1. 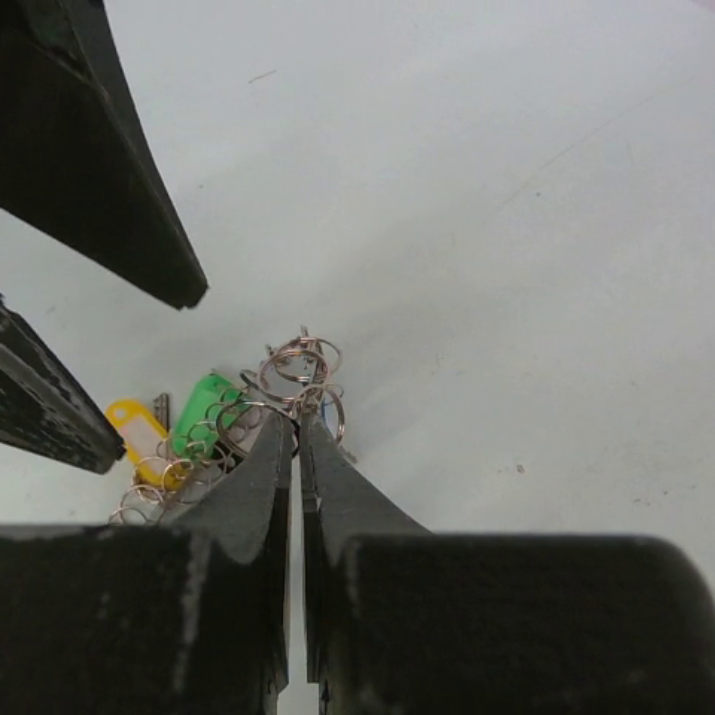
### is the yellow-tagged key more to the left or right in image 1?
left

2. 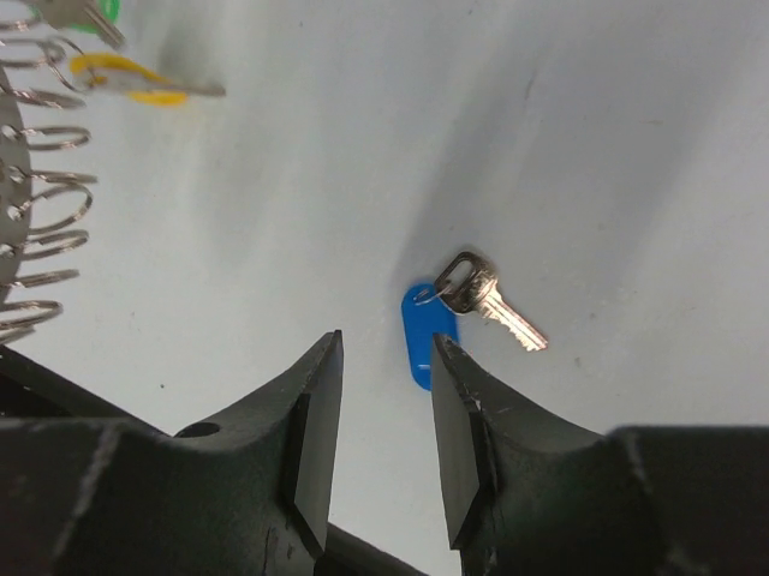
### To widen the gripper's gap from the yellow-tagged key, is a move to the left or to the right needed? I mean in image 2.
right

